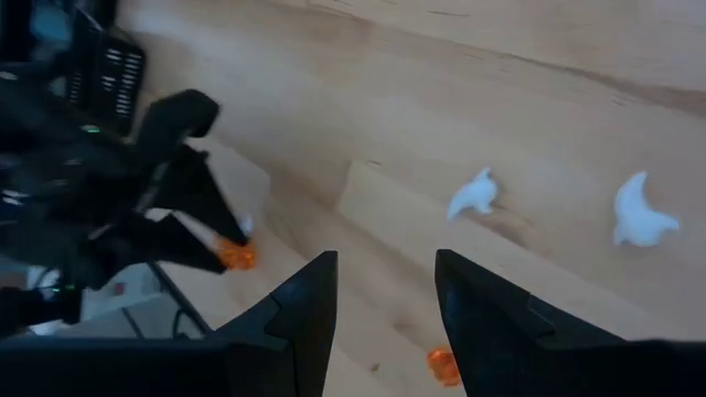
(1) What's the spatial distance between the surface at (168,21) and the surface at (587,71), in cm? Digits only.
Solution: 44.3
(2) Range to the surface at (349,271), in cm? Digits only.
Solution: 26.7
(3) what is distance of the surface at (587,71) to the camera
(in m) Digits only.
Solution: 0.171
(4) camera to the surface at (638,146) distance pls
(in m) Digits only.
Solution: 0.160
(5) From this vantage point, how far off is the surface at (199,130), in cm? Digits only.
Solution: 26.3
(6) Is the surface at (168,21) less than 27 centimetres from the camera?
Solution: No.
